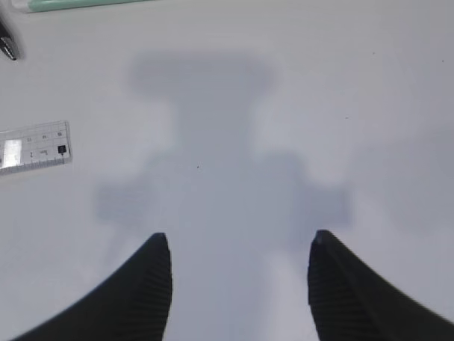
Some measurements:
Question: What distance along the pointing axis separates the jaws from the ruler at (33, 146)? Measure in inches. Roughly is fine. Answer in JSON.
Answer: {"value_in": 5}

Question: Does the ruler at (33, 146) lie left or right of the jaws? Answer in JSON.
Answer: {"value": "left"}

